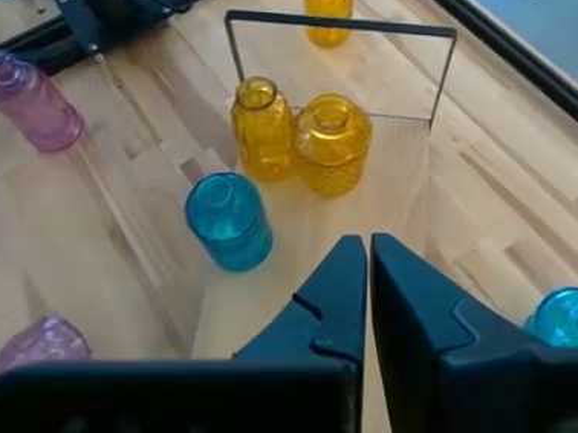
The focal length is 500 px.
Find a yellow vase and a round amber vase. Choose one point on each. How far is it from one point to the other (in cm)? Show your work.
Yellow vase: pixel (334, 130), depth: about 42.1 cm
Round amber vase: pixel (263, 118), depth: about 43.1 cm
Offset across the image: about 6.2 cm
Depth offset = 43.1 - 42.1 = 1.0 cm
Straight-line distance = sqrt(offset across the image^2 + depth offset^2) = sqrt(6.2^2 + 1.0^2) = 6.3 cm
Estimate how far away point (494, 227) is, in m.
0.52
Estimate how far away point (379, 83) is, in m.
0.62
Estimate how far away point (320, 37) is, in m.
0.64
